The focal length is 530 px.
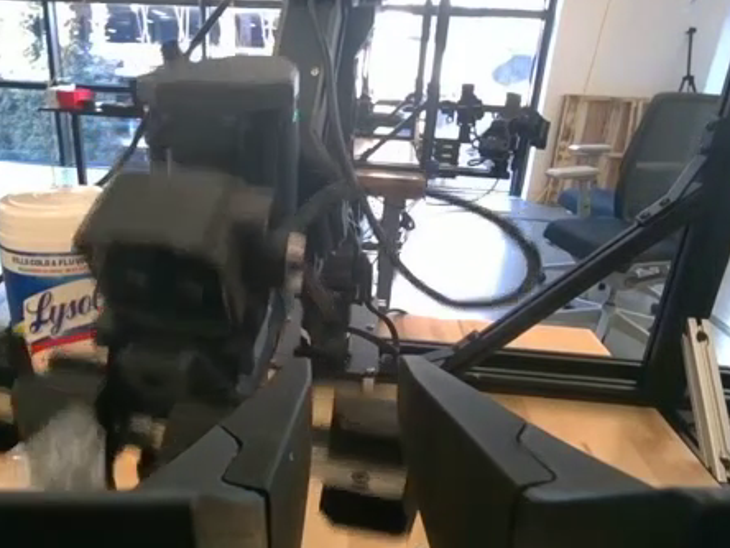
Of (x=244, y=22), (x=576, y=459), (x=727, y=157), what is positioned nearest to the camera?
(x=576, y=459)

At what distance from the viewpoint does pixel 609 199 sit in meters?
2.95

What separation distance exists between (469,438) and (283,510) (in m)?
0.03

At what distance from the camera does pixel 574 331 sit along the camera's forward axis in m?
0.75

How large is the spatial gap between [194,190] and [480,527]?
132 mm

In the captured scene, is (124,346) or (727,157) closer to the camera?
(124,346)

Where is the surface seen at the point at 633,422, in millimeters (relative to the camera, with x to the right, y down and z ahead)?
(276, 153, 577)

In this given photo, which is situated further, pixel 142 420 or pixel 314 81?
pixel 314 81

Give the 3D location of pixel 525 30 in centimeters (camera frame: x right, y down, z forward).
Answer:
(121.5, -186.4, 421.5)

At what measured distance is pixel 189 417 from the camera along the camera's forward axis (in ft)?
0.56

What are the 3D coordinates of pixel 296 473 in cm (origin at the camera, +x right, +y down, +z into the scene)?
(-1.0, 2.9, 7.7)

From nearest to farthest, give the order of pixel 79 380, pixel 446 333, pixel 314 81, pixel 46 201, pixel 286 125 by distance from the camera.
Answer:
pixel 79 380, pixel 286 125, pixel 314 81, pixel 46 201, pixel 446 333

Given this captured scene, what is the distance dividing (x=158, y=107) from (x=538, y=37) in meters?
4.61

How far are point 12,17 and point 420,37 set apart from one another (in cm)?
339.9

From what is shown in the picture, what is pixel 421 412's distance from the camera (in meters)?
0.09

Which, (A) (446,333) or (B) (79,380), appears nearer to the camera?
(B) (79,380)

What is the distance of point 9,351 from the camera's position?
175 mm

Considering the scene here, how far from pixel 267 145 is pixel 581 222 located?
2.56 m

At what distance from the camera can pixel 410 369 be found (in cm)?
10.0

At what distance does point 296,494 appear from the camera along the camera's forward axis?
0.256 feet

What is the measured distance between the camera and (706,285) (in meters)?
0.55

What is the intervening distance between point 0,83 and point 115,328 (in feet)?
17.94

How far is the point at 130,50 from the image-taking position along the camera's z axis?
4242 millimetres
